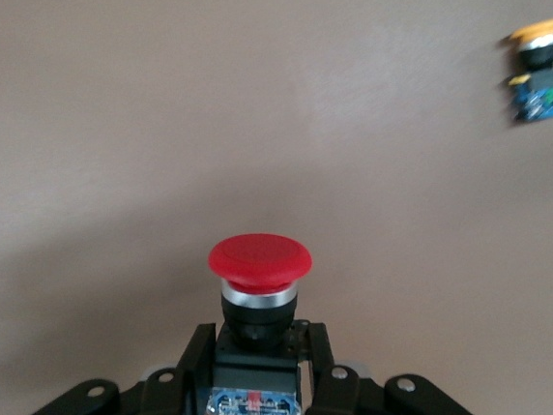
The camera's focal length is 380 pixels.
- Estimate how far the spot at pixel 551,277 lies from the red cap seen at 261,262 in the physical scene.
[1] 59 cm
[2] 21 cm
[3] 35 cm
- 3
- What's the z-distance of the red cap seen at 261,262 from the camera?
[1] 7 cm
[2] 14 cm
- 2
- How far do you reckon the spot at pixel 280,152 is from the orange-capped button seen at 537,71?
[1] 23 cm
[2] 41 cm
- 1
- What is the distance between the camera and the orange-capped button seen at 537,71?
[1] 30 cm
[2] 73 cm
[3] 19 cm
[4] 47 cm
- 1
